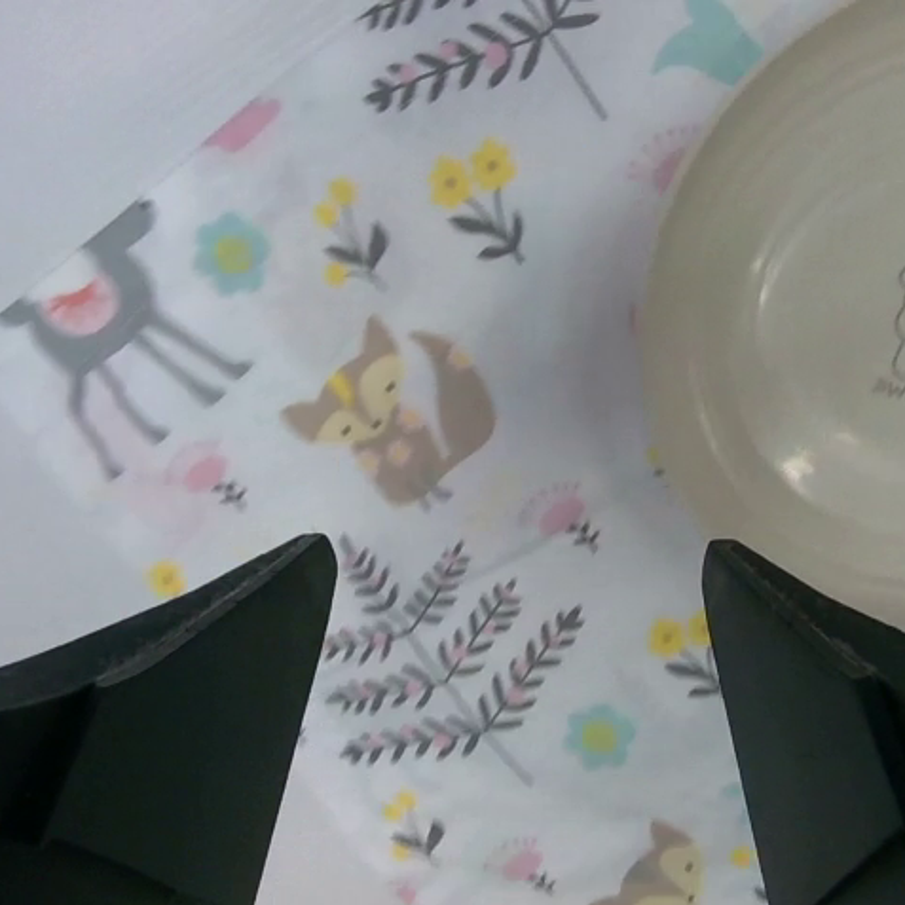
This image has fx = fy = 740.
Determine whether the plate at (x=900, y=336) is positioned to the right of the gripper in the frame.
yes
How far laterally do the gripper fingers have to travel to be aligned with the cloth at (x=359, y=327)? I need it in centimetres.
5.7 centimetres to the left, approximately.
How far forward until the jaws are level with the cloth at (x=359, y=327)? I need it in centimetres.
The cloth at (x=359, y=327): 11.2 centimetres.
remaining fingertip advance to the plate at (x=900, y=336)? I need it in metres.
0.096 metres or so.
